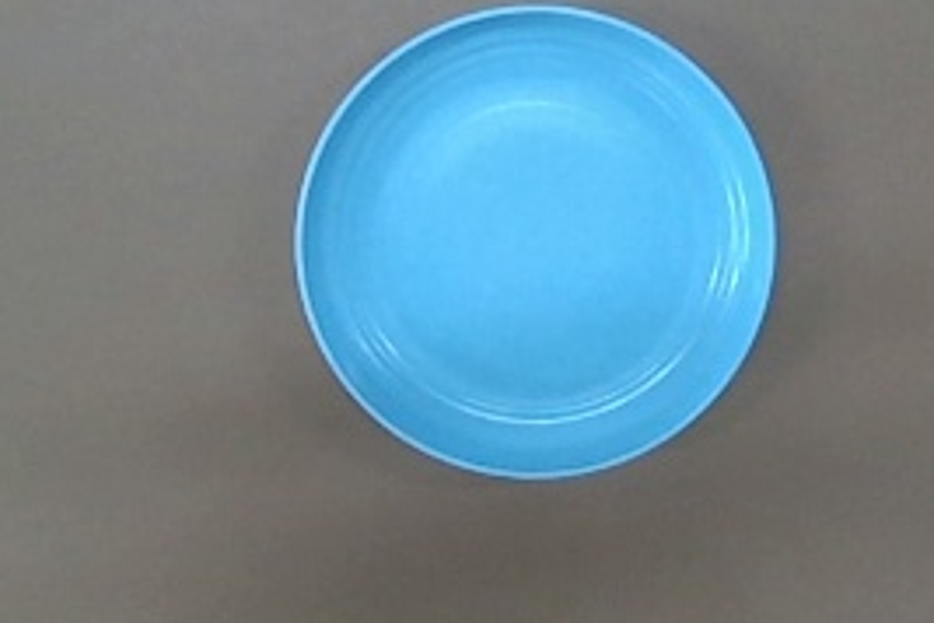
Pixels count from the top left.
**how wide is the blue plate, more than 9 centimetres? Answer yes or no.**
Yes

**For this image, determine the depth of the blue plate.**
Approx. 57.5 centimetres

